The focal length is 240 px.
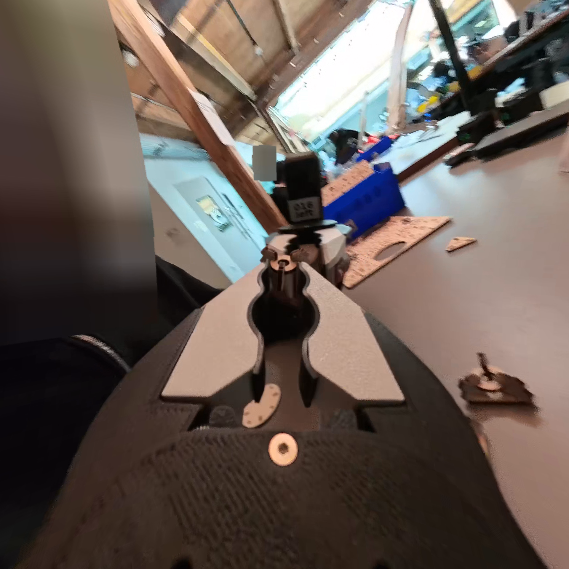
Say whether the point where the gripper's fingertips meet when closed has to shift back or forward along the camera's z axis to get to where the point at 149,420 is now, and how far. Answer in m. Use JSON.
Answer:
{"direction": "back", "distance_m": 0.094}

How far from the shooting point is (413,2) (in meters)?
0.95

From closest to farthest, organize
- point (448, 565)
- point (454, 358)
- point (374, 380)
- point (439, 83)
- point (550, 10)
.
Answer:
point (448, 565), point (374, 380), point (454, 358), point (550, 10), point (439, 83)

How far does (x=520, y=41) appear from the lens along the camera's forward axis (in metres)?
1.83

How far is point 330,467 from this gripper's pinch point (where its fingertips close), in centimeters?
11.7

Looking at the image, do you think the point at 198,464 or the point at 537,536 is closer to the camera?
the point at 198,464

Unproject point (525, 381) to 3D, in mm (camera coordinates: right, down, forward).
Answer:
(140, 56, 138)

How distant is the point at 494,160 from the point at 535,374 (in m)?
0.47

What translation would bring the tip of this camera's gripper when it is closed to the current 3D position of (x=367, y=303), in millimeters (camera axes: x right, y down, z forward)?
(106, 39, 154)

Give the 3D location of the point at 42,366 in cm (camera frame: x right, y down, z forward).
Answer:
(-24.6, 8.3, 24.3)

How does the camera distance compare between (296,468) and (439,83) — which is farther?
(439,83)

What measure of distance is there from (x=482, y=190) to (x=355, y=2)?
6.51 m

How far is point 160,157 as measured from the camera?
14.441 feet

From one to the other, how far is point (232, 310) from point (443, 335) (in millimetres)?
187

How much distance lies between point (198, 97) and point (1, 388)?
2.21 m

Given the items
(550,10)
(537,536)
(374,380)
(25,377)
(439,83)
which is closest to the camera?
(374,380)

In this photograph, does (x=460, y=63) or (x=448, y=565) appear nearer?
(x=448, y=565)

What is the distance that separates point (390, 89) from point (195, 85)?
4439mm

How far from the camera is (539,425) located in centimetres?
12.0

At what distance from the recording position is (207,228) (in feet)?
14.99

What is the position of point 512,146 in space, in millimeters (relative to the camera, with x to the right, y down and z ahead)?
(396, -241, 415)

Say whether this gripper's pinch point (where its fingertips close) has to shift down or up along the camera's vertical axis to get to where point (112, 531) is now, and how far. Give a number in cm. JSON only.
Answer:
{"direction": "down", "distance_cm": 5.5}

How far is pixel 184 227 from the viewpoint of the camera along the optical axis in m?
4.13

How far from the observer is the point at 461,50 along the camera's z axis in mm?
3299

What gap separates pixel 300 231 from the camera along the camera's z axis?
0.28 metres

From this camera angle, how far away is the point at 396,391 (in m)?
0.07

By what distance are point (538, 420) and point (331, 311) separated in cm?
12.8
